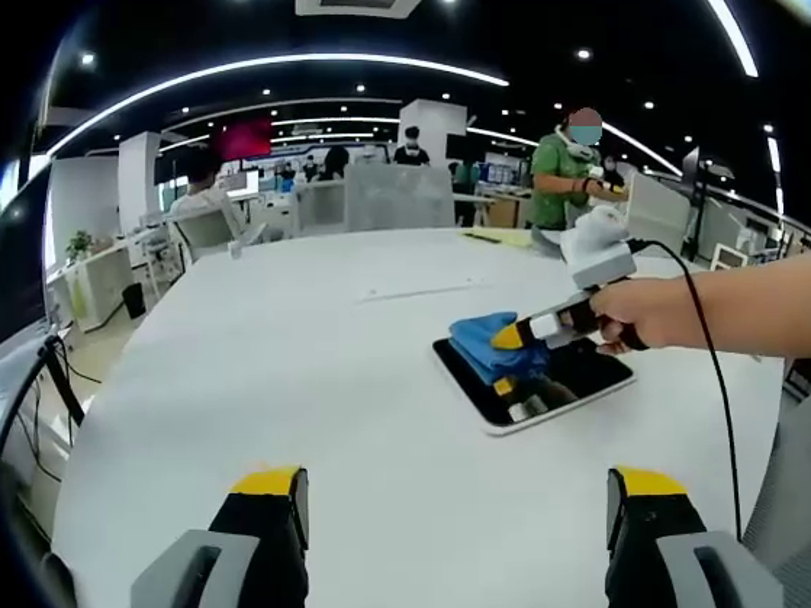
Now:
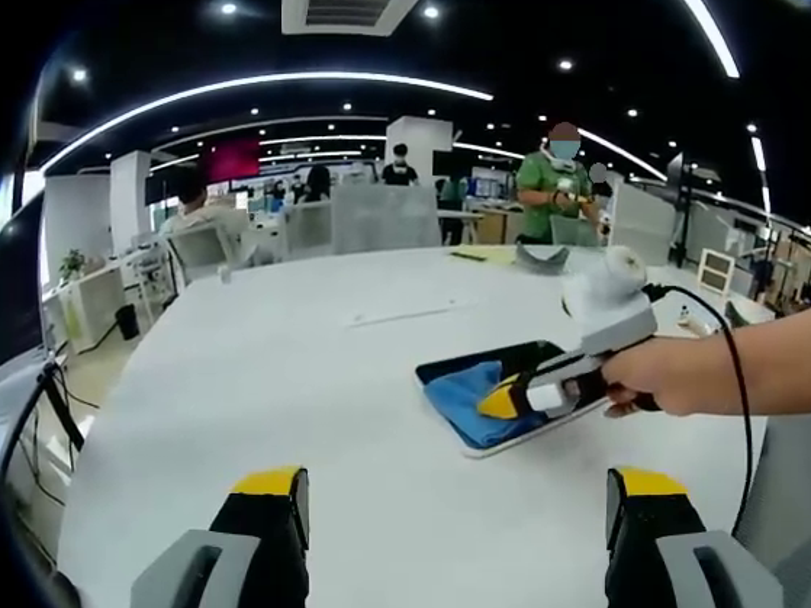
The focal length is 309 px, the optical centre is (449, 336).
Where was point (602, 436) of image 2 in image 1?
[615, 420]
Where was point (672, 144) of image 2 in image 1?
[688, 139]
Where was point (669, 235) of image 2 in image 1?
[683, 229]
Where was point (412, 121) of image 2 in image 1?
[426, 104]
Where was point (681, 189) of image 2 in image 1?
[696, 185]
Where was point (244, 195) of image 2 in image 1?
[255, 174]
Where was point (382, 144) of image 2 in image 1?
[395, 127]
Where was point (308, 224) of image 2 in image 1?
[320, 202]
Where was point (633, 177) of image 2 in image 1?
[647, 170]
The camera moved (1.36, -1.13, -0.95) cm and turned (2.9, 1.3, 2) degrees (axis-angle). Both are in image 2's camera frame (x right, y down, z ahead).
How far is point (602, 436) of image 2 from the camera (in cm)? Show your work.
Same point in image 1: (615, 420)
Lens distortion: too large to triangulate
Depth by eye ≈ 29.7 cm
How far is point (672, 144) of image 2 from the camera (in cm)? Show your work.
Same point in image 1: (688, 139)
Lens distortion: too large to triangulate
Depth by eye ≈ 356.7 cm
